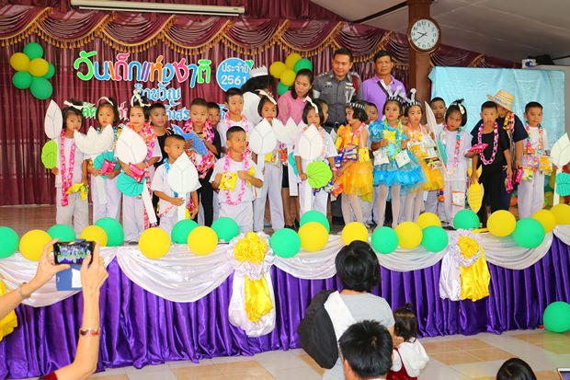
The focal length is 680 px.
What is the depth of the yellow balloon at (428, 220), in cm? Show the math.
Edge pixels: (415, 222), (439, 218)
Physical span ≈ 15.6 cm
Span in the image = √((439 − 415)² + (222 − 218)²) = 24 px
Distance = focal length × physical span / span in the image = 680 × 15.6 / 24 = 442.0 cm
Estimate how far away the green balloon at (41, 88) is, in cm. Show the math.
Edge pixels: (29, 88), (53, 88)
Physical span ≈ 30.2 cm
Span in the image = 53 − 29 = 24 px
Distance = focal length × physical span / span in the image = 680 × 30.2 / 24 = 855.7 cm
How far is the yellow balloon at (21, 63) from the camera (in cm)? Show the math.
Edge pixels: (9, 62), (30, 62)
Physical span ≈ 25.7 cm
Span in the image = 30 − 9 = 21 px
Distance = focal length × physical span / span in the image = 680 × 25.7 / 21 = 832.2 cm
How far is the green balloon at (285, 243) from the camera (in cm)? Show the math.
Edge pixels: (269, 243), (300, 243)
Physical span ≈ 17.9 cm
Span in the image = 300 − 269 = 31 px
Distance = focal length × physical span / span in the image = 680 × 17.9 / 31 = 392.6 cm
